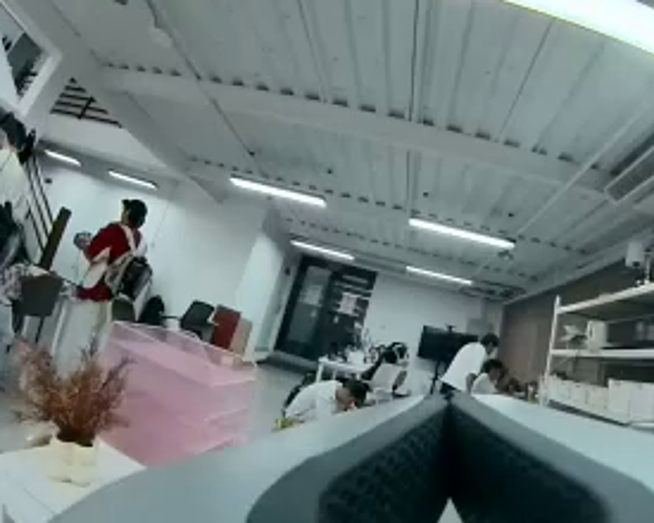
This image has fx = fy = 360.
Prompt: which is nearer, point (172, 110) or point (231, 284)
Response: Point (172, 110).

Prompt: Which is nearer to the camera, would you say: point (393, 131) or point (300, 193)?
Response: Point (393, 131).

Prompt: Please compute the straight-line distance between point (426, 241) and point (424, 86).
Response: 2.96 m.

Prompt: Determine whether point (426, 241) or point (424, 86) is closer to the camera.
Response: Point (424, 86).

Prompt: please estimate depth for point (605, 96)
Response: 1.59 m.

